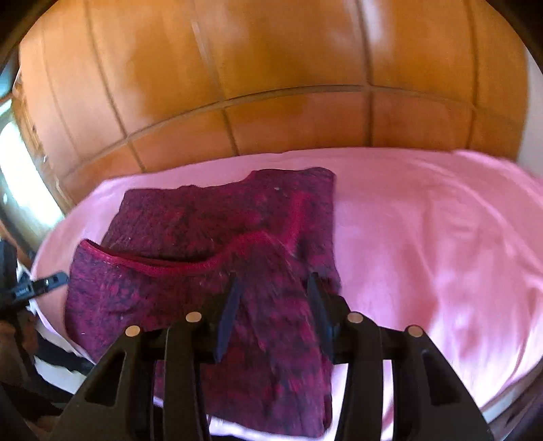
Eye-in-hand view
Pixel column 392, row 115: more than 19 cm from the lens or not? yes
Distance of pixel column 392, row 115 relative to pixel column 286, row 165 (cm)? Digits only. 30.3
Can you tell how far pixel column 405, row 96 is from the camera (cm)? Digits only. 34.5
